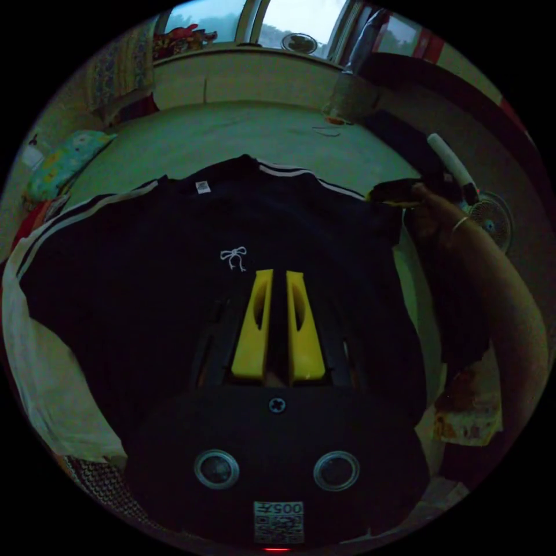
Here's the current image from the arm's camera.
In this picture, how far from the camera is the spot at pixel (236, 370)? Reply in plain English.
The range from the camera to the spot at pixel (236, 370) is 2.5 inches.
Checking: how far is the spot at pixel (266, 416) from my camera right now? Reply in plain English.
Looking through the camera, the spot at pixel (266, 416) is about 1.7 inches away.
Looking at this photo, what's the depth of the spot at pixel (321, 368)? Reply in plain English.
The spot at pixel (321, 368) lies at roughly 2.6 inches from the camera.
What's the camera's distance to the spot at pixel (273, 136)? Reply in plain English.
The camera depth at the spot at pixel (273, 136) is 19.0 inches.
